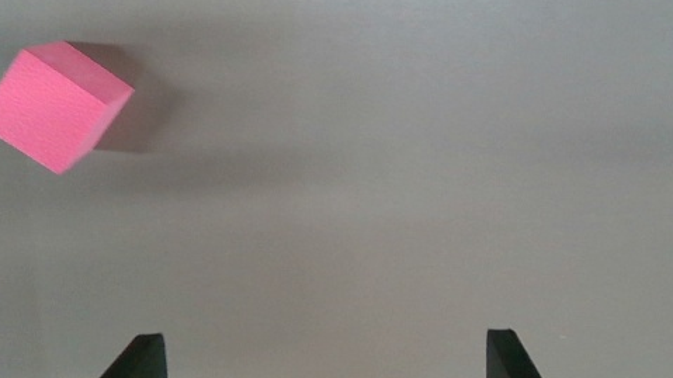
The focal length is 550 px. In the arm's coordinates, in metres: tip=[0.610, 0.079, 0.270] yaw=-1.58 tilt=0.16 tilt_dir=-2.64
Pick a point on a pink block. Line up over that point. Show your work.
Pink block: at (52, 106)
Going straight down, the gripper lands at: (318, 131)
Error right in the picture ≈ -0.169 m
Error up in the picture ≈ 0.037 m
Picture right, in the arm's axes = (cos(yaw), sin(yaw)) = (cos(-1.58), sin(-1.58)) = (-0.009, -1.000)
Picture up, in the arm's axes = (-sin(yaw), cos(yaw)) = (1.000, -0.009)
Move = error right · picture right + error up · picture up = -0.169 · (-0.009, -1.000) + 0.037 · (1.000, -0.009) = (0.039, 0.169) m
Target = tip + move = (0.610, 0.079) + (0.039, 0.169) = (0.649, 0.248) m
Length of the move = √(0.039² + 0.169²) = 0.173 m
Already lined up (within 0.02 m)? 0.173 ≥ 0.02, so no
